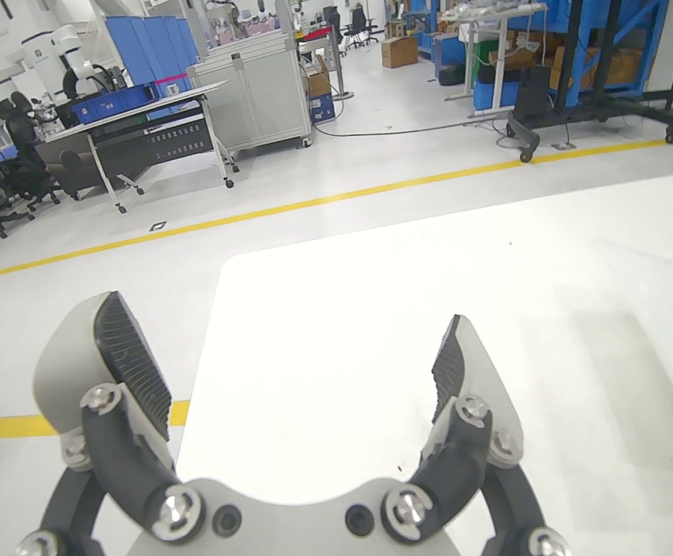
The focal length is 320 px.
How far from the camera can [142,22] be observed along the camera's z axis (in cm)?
532.2

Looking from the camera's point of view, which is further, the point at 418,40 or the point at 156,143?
the point at 418,40

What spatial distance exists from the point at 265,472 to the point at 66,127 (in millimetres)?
4075

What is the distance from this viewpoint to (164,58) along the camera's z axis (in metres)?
5.82

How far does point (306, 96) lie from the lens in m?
3.12

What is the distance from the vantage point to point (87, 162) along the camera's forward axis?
309.3 cm

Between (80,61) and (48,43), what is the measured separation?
385 millimetres

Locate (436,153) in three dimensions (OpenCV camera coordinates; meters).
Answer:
(0.724, -0.899, 2.431)

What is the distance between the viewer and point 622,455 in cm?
24.1

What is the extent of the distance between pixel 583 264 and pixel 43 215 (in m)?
4.57

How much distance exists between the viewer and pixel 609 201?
0.49 meters

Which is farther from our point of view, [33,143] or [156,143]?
[33,143]

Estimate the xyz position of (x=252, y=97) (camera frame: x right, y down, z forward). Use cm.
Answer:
(-74.7, -160.7, 283.1)

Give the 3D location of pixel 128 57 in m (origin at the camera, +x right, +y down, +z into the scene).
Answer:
(-3.605, -3.867, 5.191)

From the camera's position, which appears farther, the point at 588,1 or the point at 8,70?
the point at 8,70

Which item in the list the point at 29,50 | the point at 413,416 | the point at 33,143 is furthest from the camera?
the point at 33,143

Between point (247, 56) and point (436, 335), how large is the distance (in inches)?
122.19

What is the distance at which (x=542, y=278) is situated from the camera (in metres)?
0.39

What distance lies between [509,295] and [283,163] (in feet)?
9.03

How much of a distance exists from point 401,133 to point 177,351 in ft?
8.32

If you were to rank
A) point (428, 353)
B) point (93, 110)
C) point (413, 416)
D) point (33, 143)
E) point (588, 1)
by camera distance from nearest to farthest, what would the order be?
point (413, 416), point (428, 353), point (588, 1), point (93, 110), point (33, 143)

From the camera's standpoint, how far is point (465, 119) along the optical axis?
111.99 inches

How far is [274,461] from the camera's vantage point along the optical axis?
26.7 cm
